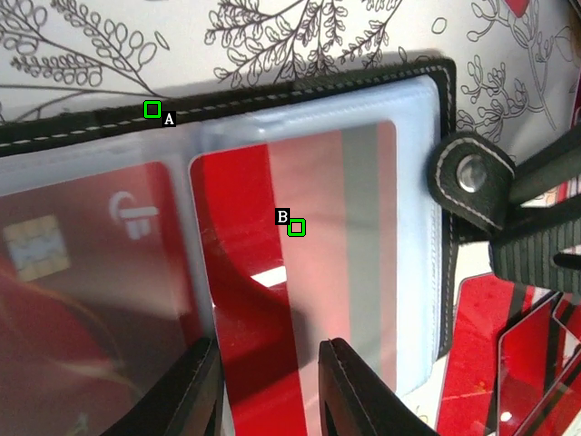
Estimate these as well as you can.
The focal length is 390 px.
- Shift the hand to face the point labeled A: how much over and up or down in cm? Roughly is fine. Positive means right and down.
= (-2, -6)
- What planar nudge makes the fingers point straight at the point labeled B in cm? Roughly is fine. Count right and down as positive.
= (1, -3)
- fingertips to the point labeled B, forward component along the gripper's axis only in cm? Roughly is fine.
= 1
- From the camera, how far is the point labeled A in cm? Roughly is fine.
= 8
